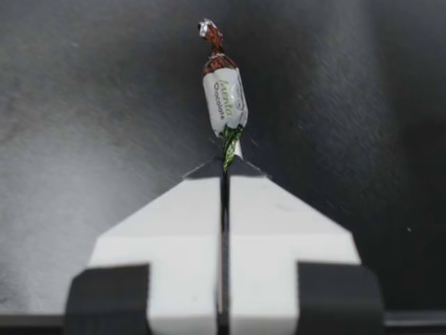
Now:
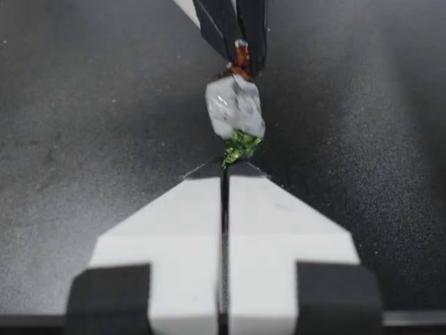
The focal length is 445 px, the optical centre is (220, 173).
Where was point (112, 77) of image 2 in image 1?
[71, 18]
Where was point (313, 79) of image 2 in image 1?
[286, 25]
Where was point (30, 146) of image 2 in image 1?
out of view
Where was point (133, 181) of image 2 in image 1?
[101, 133]
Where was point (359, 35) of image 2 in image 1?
out of view
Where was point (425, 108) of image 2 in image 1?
[397, 60]
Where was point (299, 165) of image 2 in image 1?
[270, 118]
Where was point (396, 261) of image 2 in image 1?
[360, 215]
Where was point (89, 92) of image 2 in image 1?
[47, 34]
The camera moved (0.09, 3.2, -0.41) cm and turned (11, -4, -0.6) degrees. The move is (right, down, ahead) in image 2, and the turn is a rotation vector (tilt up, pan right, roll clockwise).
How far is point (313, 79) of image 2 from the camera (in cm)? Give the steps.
In image 1: (286, 25)
Lens distortion: small
Corrected for the turn = (286, 25) rotated by (-11, 4, 0.6) degrees = (316, 115)
Parallax in y = 115 − 79 = 36 px
Pixels from centre = 115 − 173 = -58 px
Depth = (focal length × move down − pixels from centre × move ahead) / parallax = (445 × 3.2 − (-58) × (-0.41)) / 36 = (1424 − 23.78) / 36 = 1400.22 / 36 = 38.9 cm
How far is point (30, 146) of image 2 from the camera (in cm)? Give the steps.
In image 1: out of view, so can't triangulate
Depth ≈ 42.6 cm
